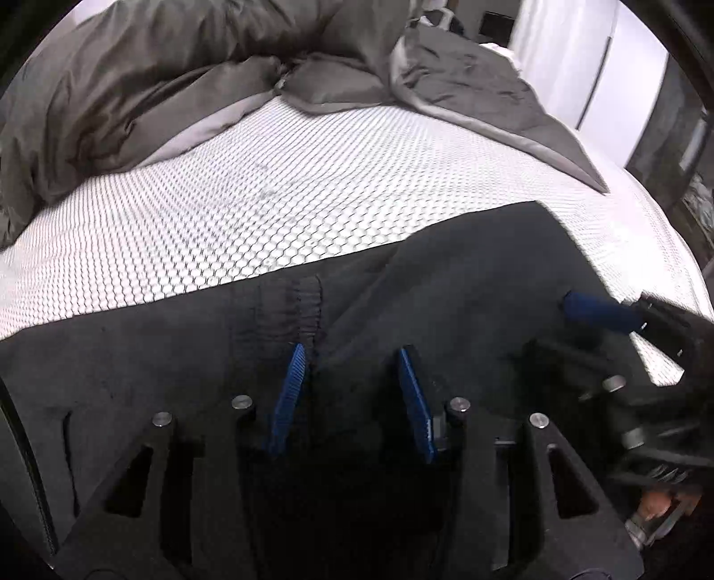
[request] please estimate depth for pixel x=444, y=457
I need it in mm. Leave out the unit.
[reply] 62
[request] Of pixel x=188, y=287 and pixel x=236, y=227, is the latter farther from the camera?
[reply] yes
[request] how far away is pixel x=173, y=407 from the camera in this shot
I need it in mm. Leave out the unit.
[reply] 116
